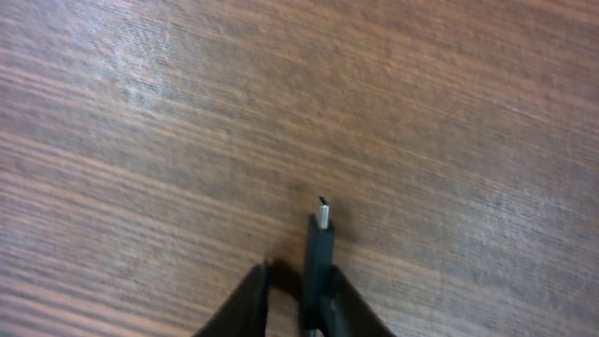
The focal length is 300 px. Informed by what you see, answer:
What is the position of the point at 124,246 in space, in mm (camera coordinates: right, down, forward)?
(-56, 25, 97)

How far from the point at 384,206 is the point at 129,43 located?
92 millimetres

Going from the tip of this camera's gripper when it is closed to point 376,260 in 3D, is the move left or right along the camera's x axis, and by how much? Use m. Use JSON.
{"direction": "right", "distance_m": 0.026}

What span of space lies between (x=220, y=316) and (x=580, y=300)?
0.369 ft

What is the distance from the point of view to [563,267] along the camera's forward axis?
0.095 metres

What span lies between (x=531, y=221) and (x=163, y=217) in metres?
0.116

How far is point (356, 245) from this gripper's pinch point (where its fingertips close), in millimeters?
22

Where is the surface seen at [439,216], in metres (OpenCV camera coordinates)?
(0.045, 0.015, 0.094)

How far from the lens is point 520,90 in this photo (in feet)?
0.294

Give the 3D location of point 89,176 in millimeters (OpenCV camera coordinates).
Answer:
(-65, 3, 95)

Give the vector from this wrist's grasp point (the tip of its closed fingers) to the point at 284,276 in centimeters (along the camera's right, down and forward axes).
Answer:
(-0.4, 0.0, 0.3)

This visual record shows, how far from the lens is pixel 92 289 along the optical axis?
0.325 ft

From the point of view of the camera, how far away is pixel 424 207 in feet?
0.309

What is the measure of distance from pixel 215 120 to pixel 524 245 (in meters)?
0.104

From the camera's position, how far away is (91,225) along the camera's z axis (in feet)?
0.317

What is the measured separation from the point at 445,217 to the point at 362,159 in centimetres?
3.2

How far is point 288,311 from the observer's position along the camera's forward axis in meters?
0.099

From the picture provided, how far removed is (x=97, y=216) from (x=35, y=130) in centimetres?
3.3

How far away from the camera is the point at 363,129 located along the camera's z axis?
92mm

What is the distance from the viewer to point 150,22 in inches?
3.54

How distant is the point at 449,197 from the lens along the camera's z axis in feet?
0.307
